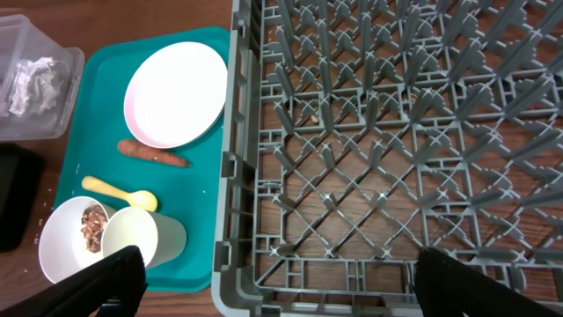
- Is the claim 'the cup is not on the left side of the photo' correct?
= no
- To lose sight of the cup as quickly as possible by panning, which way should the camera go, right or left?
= right
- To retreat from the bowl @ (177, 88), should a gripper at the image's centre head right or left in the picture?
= right
